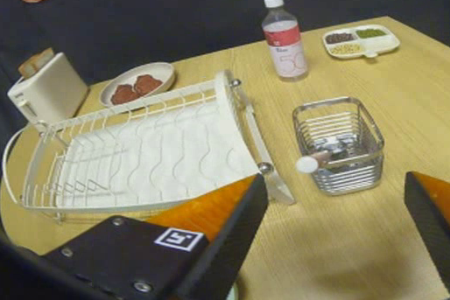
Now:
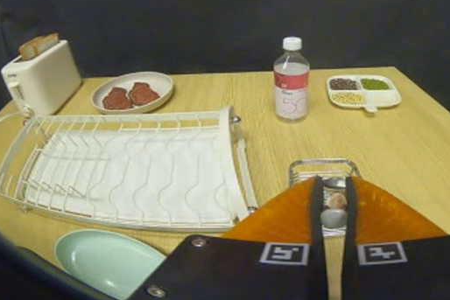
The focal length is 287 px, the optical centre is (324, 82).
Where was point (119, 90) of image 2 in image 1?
[124, 86]
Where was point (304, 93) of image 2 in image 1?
[299, 48]
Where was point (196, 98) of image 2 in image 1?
[199, 78]
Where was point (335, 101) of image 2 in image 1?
[334, 54]
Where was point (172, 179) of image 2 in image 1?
[186, 156]
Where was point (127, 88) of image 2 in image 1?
[131, 83]
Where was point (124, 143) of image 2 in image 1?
[136, 134]
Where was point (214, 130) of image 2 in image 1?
[217, 98]
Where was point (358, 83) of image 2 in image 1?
[354, 35]
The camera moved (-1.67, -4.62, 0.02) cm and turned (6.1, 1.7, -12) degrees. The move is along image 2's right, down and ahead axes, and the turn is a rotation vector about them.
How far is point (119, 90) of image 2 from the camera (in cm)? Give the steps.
Same point in image 1: (124, 86)
Lens distortion: too large to triangulate
Depth ≈ 56.1 cm
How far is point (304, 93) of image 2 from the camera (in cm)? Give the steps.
Same point in image 1: (299, 48)
Lens distortion: too large to triangulate
Depth ≈ 51.0 cm
